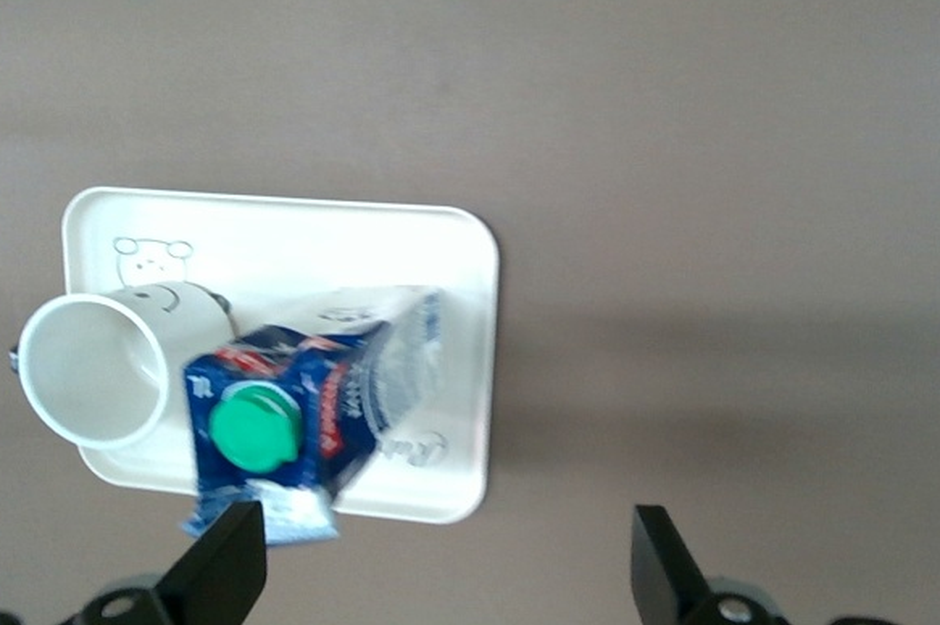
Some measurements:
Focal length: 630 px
Input: What is the fingertip distance to the tray near (x=460, y=252)?
Output: roughly 261 mm
Input: my fingertips and the milk near (x=299, y=406): how far apart?
Output: Close to 99 mm.
Input: The distance from the gripper fingertips to the cup near (x=91, y=372) is what?
Output: Something like 352 mm.
